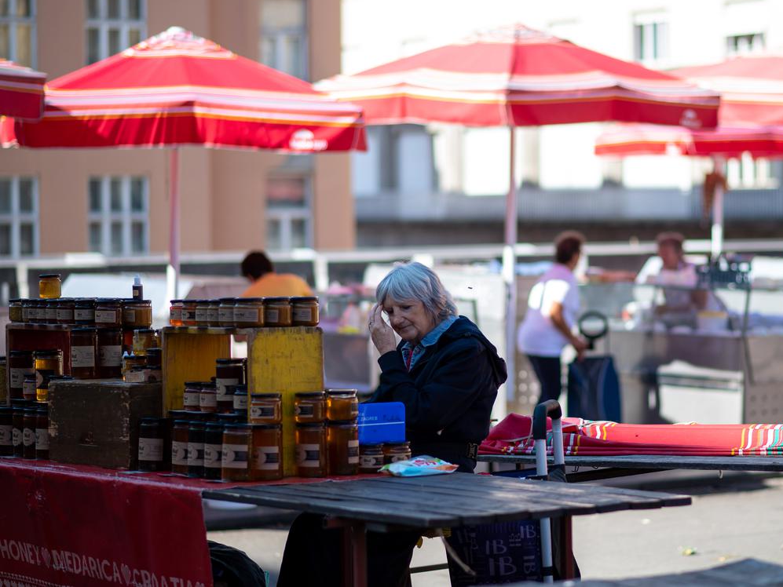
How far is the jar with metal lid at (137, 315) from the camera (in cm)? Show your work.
Edges: (122, 314), (152, 314)
True span ≈ 12.5 cm
Span in pixels = 152 − 122 = 30 px
Focal length ≈ 2490 px
Depth = focal length × true span / span in pixels = 2490 × 12.5 / 30 = 1037.5 cm
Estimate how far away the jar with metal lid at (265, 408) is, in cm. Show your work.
Edges: (248, 408), (282, 408)
True span ≈ 11.7 cm
Span in pixels = 282 − 248 = 34 px
Depth = focal length × true span / span in pixels = 2490 × 11.7 / 34 = 856.9 cm
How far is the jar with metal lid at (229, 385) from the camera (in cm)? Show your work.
Edges: (228, 358), (228, 412)
True span ≈ 19.2 cm
Span in pixels = 412 − 358 = 54 px
Depth = focal length × true span / span in pixels = 2490 × 19.2 / 54 = 885.3 cm
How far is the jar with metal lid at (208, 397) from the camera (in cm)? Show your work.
Edges: (208, 381), (207, 413)
True span ≈ 11.3 cm
Span in pixels = √((208 − 207)² + (413 − 381)²) = 32 px
Depth = focal length × true span / span in pixels = 2490 × 11.3 / 32 = 879.3 cm
